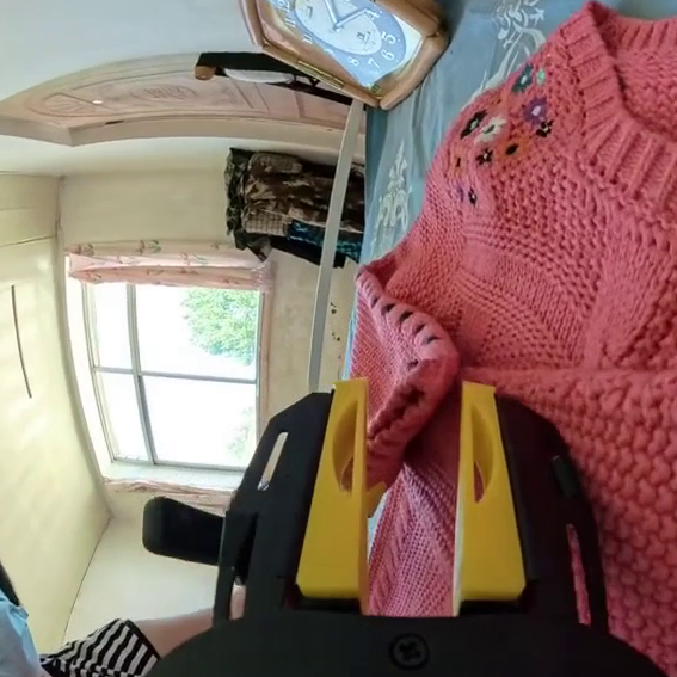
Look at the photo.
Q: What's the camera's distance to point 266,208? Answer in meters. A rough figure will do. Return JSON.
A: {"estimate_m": 2.06}
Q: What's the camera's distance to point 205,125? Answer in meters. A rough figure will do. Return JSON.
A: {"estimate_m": 1.64}
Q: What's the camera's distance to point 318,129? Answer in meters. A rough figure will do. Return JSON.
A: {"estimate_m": 1.73}
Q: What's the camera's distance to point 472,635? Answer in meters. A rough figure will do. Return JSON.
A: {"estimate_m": 0.04}
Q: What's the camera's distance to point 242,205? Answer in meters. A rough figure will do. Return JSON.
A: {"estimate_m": 2.16}
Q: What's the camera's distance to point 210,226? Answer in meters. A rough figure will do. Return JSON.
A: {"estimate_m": 2.79}
